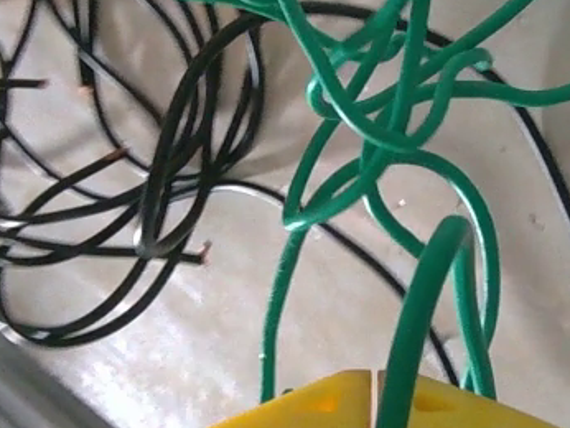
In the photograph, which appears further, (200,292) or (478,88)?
(200,292)

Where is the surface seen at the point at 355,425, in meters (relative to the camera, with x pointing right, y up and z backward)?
(0.008, -0.024, -0.074)

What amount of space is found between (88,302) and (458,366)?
0.144m

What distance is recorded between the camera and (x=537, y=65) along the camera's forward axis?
0.135m

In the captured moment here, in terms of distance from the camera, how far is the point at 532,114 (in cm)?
13.9

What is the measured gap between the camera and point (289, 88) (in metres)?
0.176

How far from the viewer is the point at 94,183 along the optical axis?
9.18 inches

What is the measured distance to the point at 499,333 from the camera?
0.156 m

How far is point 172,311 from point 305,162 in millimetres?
84

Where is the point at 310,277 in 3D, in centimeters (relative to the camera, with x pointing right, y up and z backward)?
(0.8, -1.8, -18.7)

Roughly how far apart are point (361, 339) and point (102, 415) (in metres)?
0.128

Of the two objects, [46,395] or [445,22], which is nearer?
[445,22]

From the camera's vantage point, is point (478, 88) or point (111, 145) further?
point (111, 145)

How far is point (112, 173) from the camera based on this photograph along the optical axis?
8.91 inches

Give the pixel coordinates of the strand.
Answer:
[381, 86]

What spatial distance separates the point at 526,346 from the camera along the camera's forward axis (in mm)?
153

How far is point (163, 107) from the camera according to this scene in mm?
206

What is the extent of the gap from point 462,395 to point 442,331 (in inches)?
3.40
